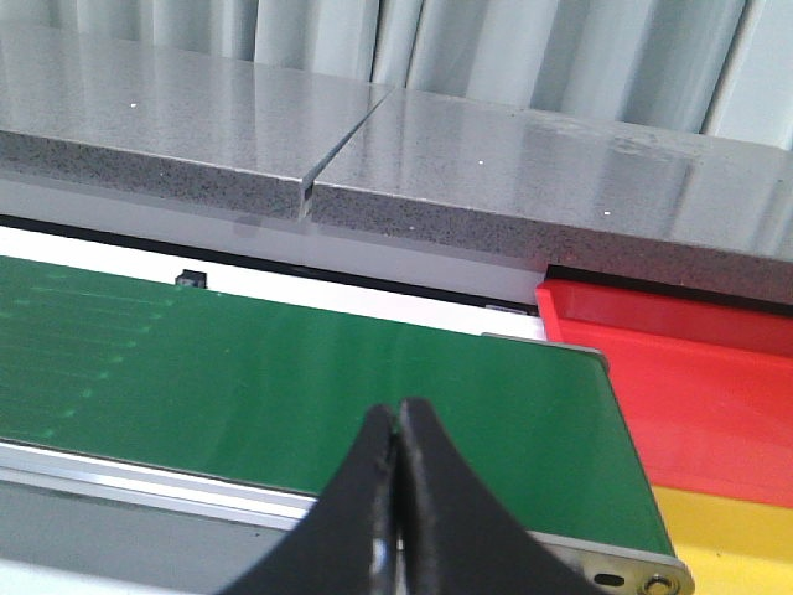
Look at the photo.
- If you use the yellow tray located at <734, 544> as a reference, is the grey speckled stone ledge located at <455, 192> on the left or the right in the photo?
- Left
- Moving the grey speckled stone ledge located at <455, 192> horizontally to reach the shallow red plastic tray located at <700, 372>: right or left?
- Right
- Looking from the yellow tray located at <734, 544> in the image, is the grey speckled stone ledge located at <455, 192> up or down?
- Up
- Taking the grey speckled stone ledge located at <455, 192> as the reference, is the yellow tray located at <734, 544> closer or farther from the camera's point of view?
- Closer
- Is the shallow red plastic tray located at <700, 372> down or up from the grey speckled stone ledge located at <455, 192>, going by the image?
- Down
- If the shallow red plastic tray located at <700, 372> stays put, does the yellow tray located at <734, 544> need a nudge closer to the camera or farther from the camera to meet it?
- Farther
